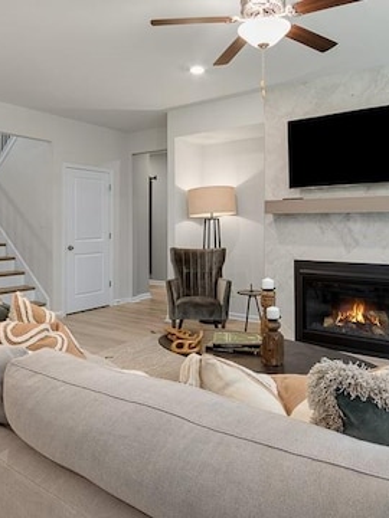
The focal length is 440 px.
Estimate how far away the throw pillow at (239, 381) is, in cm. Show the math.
Endpoints: (178, 376), (286, 411)
Actual size: about 26.7 cm
Size in the image = sqrt((286 - 178)^2 + (411 - 376)^2) = 114 px
Distance from the camera = focal length * actual size / size in the image = 440 * 26.7 / 114 = 103.1 cm
